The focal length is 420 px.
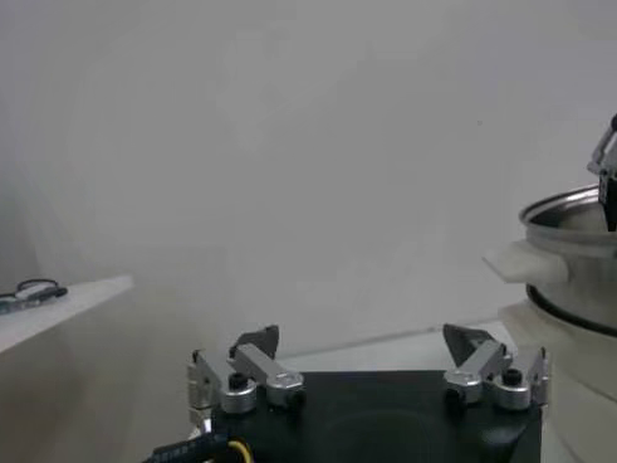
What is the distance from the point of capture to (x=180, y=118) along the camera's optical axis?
2.245 feet

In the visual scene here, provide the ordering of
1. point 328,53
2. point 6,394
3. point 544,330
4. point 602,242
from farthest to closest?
point 6,394
point 328,53
point 544,330
point 602,242

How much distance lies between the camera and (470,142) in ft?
2.085

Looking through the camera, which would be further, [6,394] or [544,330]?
[6,394]

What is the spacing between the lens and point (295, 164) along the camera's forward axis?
0.673 m

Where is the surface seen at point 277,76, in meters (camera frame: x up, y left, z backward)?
(0.242, 0.048, -0.657)

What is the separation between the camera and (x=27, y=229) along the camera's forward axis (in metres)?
0.742

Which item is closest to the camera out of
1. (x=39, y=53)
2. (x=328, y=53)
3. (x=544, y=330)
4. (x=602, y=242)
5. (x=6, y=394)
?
(x=602, y=242)

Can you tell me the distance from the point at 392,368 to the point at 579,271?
37.1 centimetres

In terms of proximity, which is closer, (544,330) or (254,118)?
(544,330)

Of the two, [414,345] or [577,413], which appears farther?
[414,345]

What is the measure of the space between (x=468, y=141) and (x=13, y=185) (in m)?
0.759

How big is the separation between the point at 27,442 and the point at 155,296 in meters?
0.393

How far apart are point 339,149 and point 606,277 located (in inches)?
18.15

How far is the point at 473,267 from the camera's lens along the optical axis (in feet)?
2.184

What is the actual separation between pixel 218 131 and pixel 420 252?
1.253ft

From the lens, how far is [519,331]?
0.321m

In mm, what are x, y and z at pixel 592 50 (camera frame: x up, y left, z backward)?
(272, -429, -596)

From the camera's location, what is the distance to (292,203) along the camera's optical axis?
2.241 ft

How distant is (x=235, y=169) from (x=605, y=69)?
591mm

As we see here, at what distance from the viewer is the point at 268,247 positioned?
2.294 ft

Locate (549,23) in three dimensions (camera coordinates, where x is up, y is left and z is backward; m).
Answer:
(0.312, -0.363, -0.599)

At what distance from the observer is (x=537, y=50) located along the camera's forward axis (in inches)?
23.85
